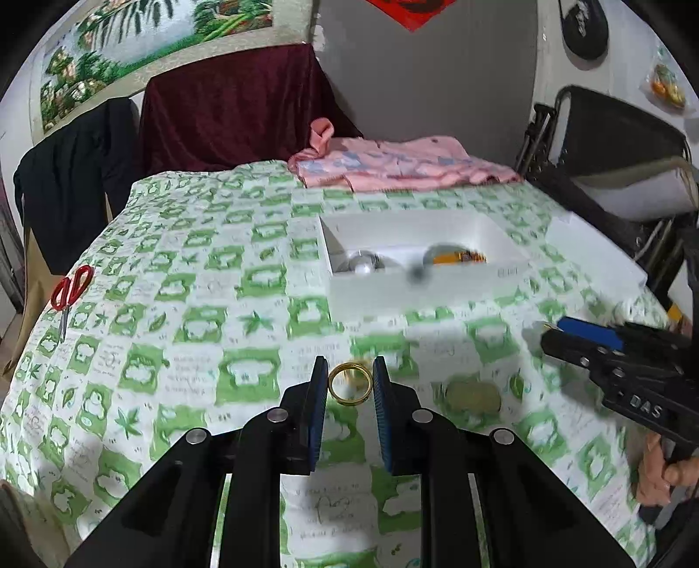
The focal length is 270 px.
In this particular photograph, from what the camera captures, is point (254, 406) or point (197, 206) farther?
point (197, 206)

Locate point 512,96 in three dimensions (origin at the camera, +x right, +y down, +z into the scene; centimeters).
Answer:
(55.8, -69.5, 60.4)

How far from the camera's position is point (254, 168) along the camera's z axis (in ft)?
1.568

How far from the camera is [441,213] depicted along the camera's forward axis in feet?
0.858

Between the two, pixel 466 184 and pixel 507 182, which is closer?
pixel 466 184

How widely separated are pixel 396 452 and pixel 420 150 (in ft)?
2.537

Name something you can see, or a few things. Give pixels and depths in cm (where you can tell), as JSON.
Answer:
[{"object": "open white box", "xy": [420, 284], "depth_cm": 19.7}, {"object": "gold ring", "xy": [351, 383]}]

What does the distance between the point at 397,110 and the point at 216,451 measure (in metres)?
0.865

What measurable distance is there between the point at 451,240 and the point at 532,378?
17.7cm

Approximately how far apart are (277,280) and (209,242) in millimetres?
123

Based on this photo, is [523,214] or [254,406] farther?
[523,214]

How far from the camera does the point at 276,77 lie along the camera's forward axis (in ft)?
1.318

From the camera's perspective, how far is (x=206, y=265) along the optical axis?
25.2 cm

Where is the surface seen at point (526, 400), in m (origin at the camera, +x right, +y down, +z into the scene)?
(0.125, 0.074, 0.153)

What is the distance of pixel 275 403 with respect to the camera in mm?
153

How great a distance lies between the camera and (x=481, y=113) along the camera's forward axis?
0.660 m

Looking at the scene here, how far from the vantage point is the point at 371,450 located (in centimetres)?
13.4

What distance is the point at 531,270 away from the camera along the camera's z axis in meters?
0.266
